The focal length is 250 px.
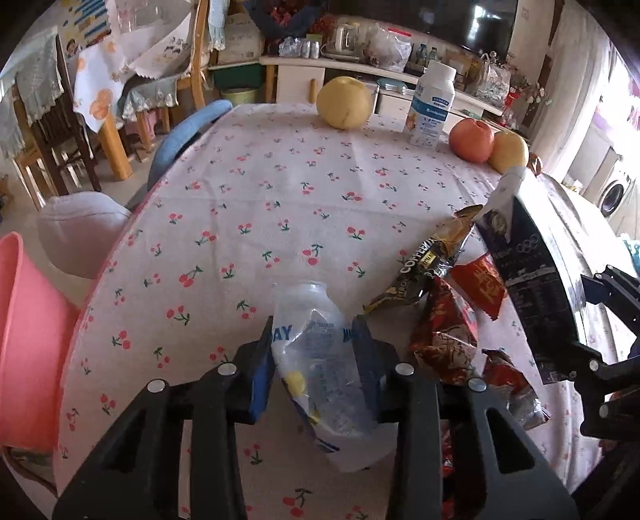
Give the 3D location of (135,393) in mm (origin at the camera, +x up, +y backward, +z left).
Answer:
(-76, -97, 105)

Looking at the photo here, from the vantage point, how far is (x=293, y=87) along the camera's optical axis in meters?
1.04

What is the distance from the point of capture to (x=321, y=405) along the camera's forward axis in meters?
0.08

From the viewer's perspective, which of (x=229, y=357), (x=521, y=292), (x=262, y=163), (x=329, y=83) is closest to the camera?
(x=521, y=292)

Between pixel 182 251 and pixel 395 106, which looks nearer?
pixel 182 251

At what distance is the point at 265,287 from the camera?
150 mm

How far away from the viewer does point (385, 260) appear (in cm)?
17.2

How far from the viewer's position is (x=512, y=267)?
0.09 meters

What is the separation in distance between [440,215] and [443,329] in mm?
133

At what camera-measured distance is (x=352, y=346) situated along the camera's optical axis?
0.333 ft

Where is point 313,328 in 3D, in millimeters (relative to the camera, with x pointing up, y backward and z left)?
(-28, -101, 1)

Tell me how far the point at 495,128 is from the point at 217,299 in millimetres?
1749

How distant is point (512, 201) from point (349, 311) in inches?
4.30

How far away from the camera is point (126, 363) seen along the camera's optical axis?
0.11m

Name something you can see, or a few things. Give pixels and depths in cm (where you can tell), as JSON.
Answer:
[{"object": "pink bin", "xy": [28, 340]}, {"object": "white bottle", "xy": [432, 104], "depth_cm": 25.4}, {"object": "cherry-print tablecloth", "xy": [280, 192], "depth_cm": 20.9}, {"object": "coffee sachet", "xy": [424, 264], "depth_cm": 15.4}, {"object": "crushed clear plastic bottle", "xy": [320, 360]}, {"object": "yellow pear", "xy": [344, 102], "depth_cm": 27.1}]

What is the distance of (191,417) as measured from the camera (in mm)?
61

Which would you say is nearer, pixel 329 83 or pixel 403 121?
pixel 329 83
